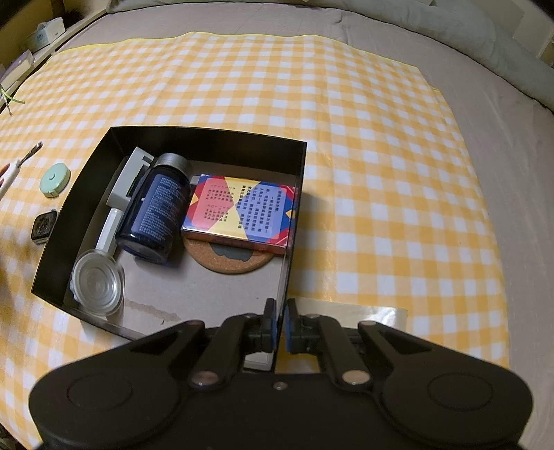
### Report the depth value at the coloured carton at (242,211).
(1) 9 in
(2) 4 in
(1)

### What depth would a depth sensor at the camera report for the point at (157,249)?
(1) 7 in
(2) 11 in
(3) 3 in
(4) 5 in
(1)

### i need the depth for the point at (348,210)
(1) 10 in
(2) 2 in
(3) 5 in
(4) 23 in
(1)

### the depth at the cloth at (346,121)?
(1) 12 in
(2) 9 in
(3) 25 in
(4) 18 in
(1)

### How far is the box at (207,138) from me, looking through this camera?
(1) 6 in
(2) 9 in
(2)

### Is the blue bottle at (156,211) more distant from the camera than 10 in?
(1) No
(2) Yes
(1)

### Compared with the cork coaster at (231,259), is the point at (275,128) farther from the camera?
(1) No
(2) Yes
(2)

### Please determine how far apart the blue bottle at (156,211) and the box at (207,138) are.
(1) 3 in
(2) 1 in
(1)

